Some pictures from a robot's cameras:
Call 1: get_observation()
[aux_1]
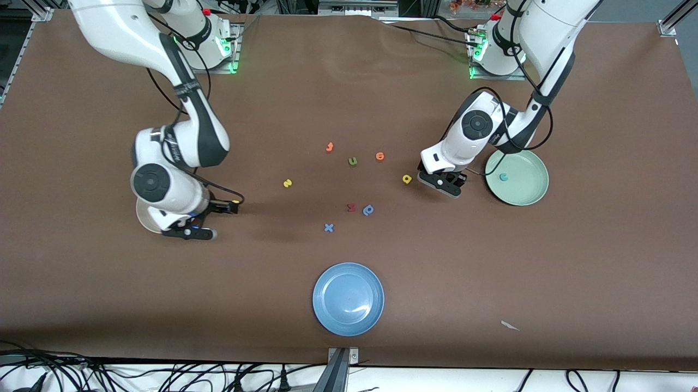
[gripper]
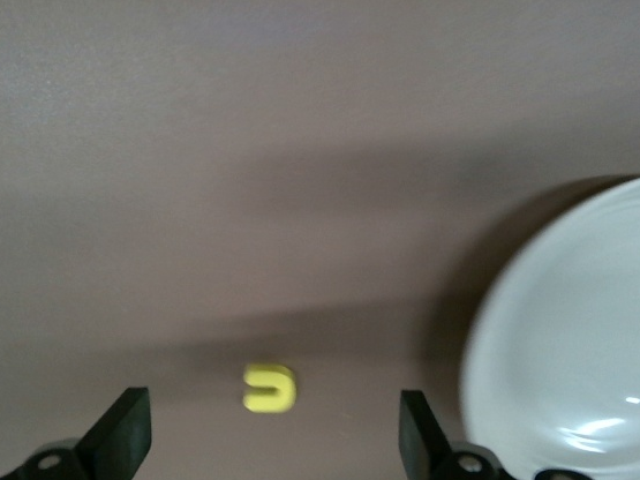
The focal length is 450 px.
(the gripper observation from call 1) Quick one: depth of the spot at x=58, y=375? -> From the lens, the spot at x=58, y=375 is about 22.4 cm away.
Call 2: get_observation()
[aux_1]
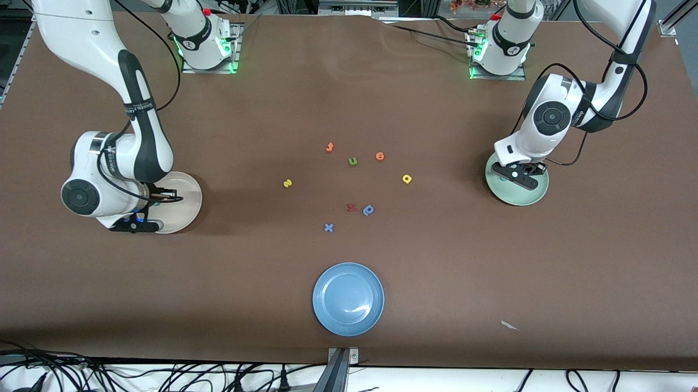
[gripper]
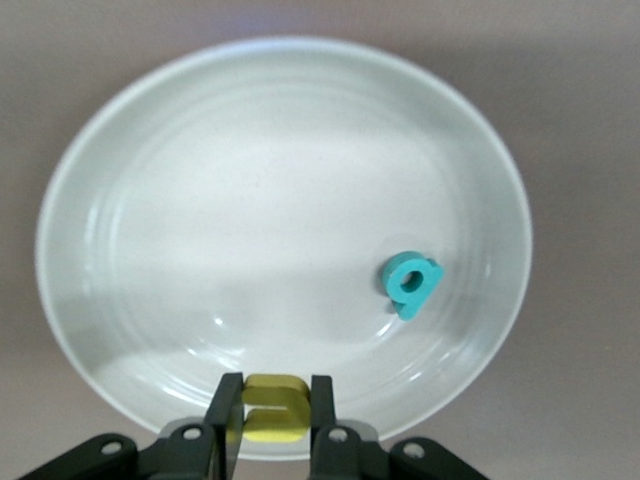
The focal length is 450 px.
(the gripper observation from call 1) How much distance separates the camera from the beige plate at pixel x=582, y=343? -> The distance from the camera to the beige plate at pixel x=582, y=343 is 23.6 cm.
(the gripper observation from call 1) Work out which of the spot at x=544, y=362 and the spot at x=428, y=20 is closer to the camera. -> In the depth comparison of the spot at x=544, y=362 and the spot at x=428, y=20, the closer one is the spot at x=428, y=20.
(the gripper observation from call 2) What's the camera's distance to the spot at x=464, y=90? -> The spot at x=464, y=90 appears at a camera distance of 17.8 cm.
